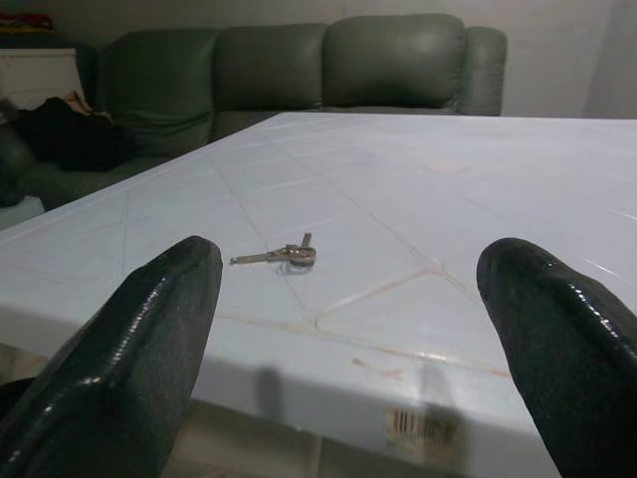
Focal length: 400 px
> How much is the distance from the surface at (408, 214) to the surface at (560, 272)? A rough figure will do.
About 309 millimetres
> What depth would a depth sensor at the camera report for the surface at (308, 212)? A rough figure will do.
About 393 millimetres
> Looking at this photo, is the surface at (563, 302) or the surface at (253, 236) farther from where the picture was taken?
The surface at (253, 236)
